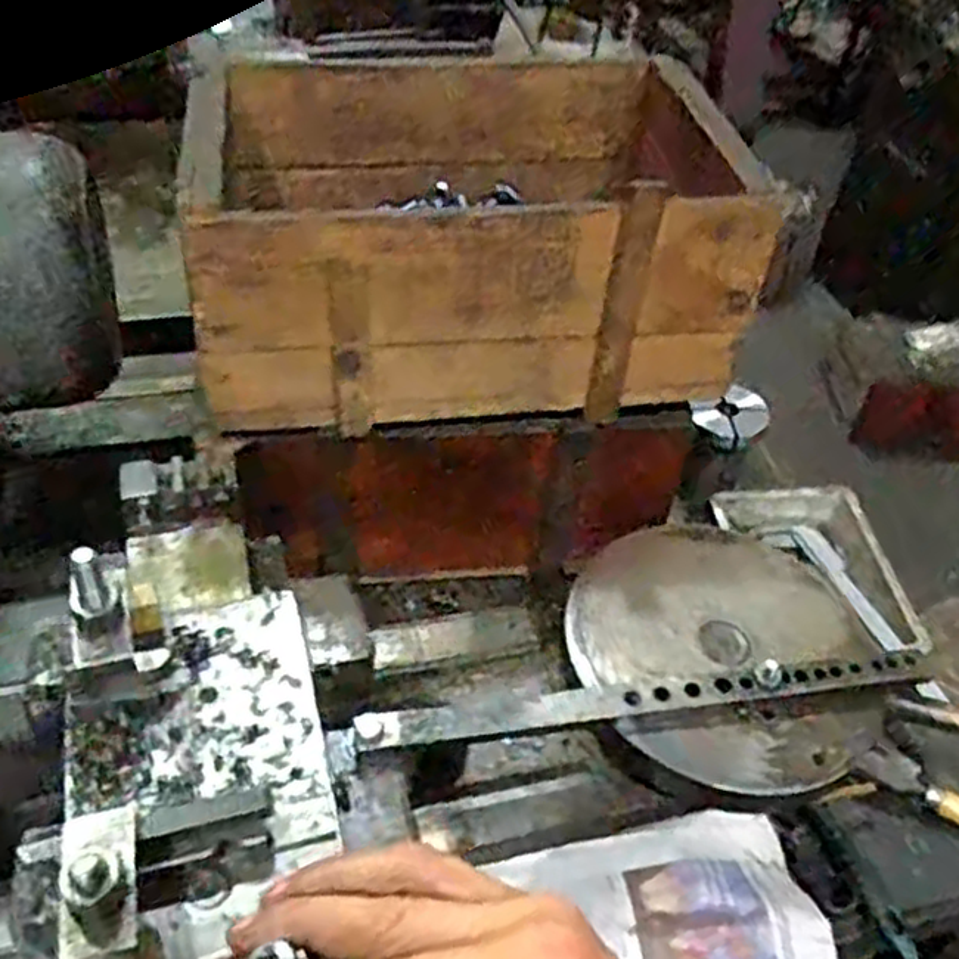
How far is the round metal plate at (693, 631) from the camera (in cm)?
58.1
